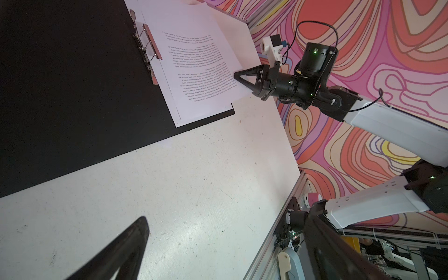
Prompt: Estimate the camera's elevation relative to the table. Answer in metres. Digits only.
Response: 0.289

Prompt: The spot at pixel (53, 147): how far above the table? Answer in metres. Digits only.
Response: 0.000

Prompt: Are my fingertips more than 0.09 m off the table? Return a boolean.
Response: true

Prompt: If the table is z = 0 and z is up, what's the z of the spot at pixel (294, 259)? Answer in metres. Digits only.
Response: 0.054

